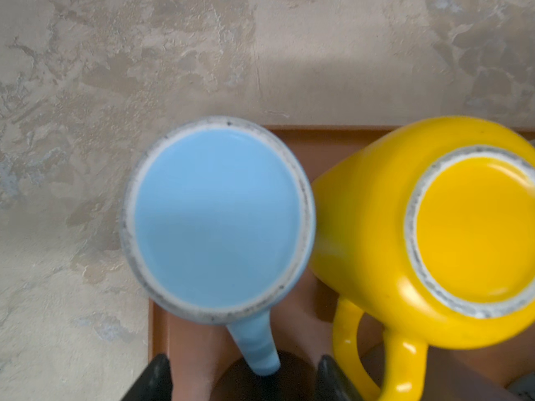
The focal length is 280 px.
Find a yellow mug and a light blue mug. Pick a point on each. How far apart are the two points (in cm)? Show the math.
Yellow mug: pixel (442, 243), depth ≈ 9.0 cm
Light blue mug: pixel (218, 210), depth ≈ 8.4 cm
Gap across the image ≈ 7.3 cm
Depth gap = 9.0 - 8.4 = 0.6 cm
Distance = √(gap across the image² + depth gap²) = √(7.3² + 0.6²) = 7.3 cm
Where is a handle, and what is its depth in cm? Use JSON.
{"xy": [392, 400], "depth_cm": 11.0}
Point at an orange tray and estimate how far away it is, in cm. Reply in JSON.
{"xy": [199, 347], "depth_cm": 18.2}
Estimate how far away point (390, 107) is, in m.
0.196
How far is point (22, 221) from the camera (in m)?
0.186
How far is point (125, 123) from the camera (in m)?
0.191
